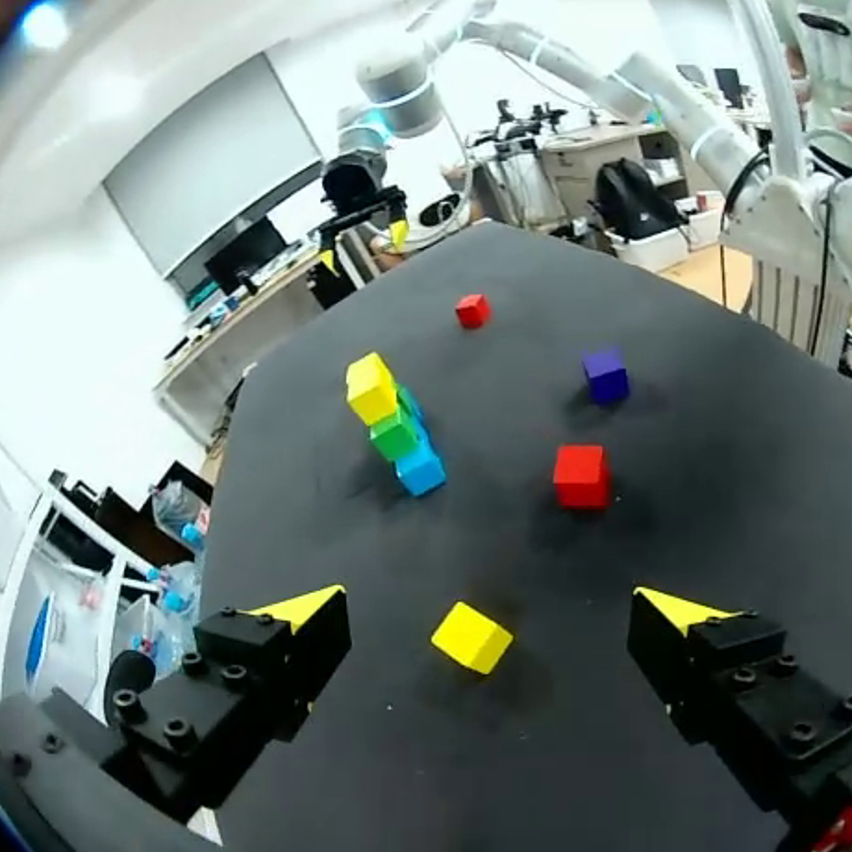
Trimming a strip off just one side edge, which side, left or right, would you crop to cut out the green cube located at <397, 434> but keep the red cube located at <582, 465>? left
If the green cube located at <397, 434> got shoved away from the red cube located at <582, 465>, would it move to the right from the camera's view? no
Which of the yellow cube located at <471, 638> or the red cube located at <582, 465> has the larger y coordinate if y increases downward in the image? the yellow cube
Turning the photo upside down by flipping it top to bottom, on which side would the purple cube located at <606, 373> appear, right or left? right
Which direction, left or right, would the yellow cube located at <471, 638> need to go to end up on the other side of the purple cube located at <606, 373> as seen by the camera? right
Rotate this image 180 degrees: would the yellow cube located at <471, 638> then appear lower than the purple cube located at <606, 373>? no
